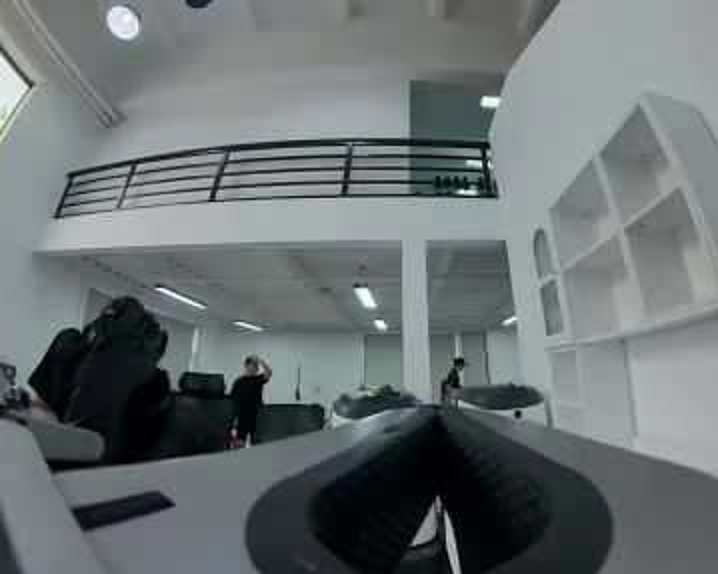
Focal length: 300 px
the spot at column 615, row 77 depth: 82.9 cm
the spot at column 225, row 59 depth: 419.0 cm
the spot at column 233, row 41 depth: 432.9 cm
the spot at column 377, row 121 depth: 361.1 cm
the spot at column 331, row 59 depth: 376.9 cm
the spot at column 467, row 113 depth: 414.6 cm
